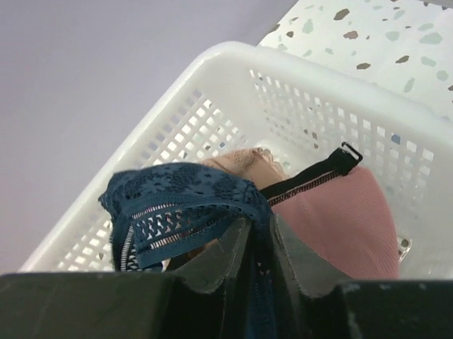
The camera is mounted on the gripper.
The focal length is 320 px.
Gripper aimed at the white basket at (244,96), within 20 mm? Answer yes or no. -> no
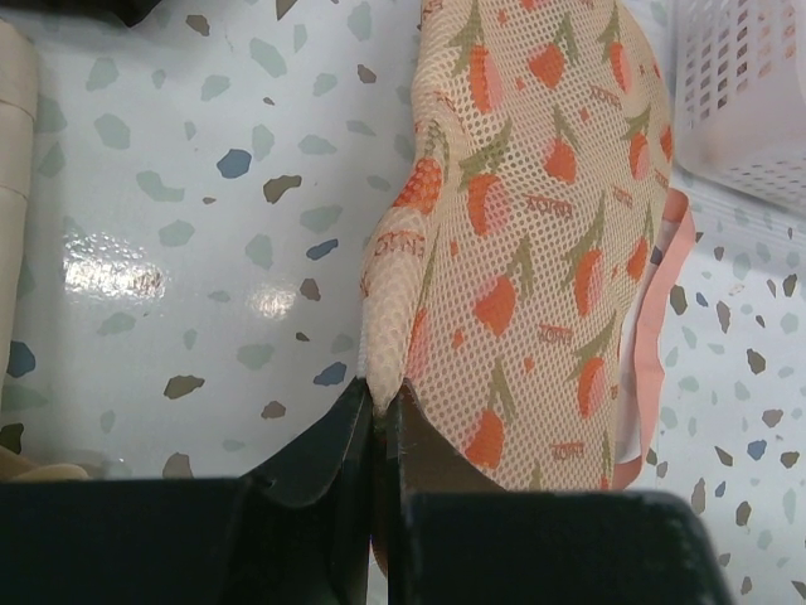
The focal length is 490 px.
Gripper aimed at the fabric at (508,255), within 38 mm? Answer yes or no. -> no
